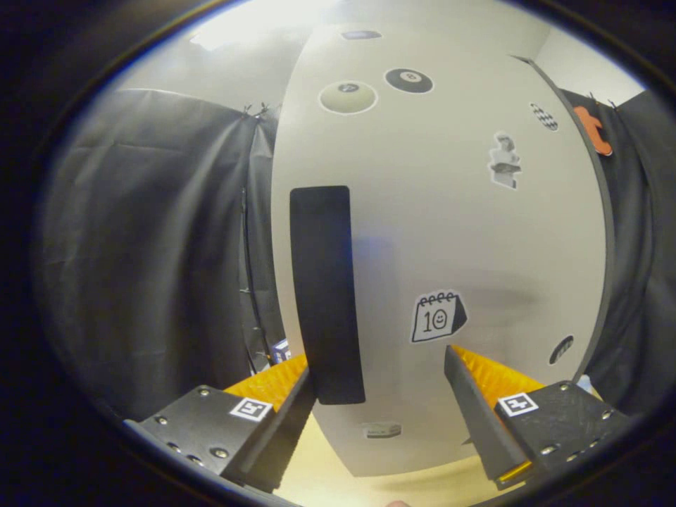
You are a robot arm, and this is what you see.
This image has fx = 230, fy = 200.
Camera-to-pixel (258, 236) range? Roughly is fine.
854 mm
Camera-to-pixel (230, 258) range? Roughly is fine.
843 mm
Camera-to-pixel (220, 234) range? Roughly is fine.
808 mm
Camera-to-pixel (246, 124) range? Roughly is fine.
857 mm
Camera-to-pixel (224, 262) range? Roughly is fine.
824 mm
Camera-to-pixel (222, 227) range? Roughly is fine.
817 mm
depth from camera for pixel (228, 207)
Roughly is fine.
838 mm
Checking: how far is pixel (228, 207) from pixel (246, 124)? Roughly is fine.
475 mm
